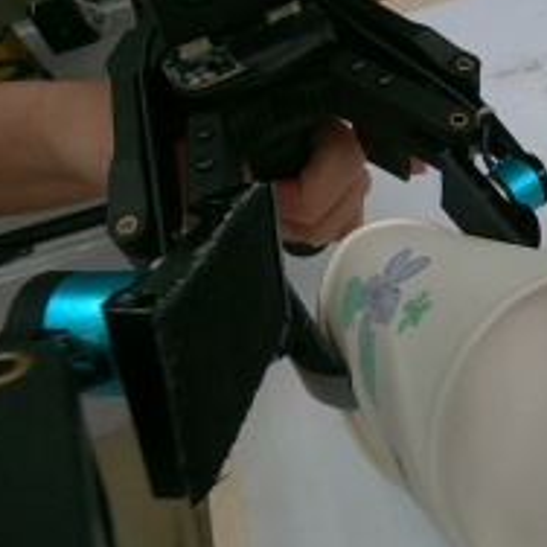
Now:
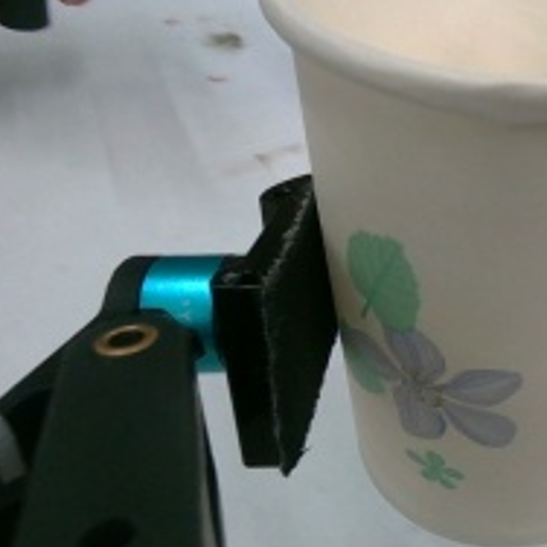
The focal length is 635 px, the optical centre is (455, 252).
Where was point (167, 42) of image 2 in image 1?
hidden
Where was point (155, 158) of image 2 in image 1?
hidden
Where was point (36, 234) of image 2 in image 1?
hidden
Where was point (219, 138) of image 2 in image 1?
hidden
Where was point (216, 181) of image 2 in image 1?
hidden
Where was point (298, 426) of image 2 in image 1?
on the gripper
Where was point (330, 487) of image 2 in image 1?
out of view
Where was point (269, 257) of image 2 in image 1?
on the gripper
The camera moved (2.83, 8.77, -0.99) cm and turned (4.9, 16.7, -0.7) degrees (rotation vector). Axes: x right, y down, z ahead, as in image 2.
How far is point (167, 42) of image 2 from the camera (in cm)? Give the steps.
Match in image 1: hidden, so can't triangulate
Estimated depth ≈ 40.8 cm
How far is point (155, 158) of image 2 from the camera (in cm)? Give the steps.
Match in image 1: hidden, so can't triangulate
Estimated depth ≈ 30.8 cm
